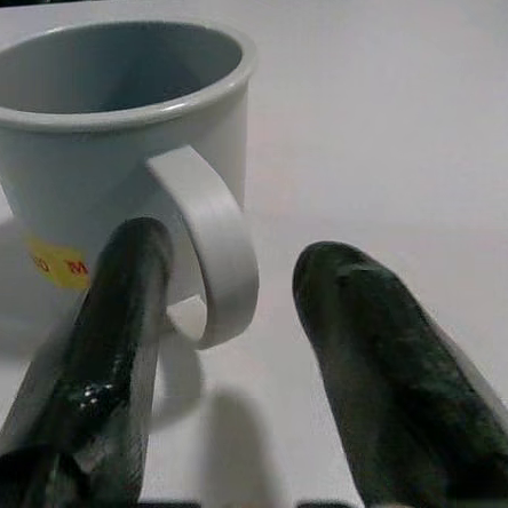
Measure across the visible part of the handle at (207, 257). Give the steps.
Actual size ≈ 4.8 cm
Edges: (192, 149), (220, 342)
Size in the image = √((220 − 192)² + (342 − 149)²) = 195 px
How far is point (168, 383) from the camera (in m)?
0.138
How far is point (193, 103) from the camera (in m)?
0.112
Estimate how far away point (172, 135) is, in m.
0.112
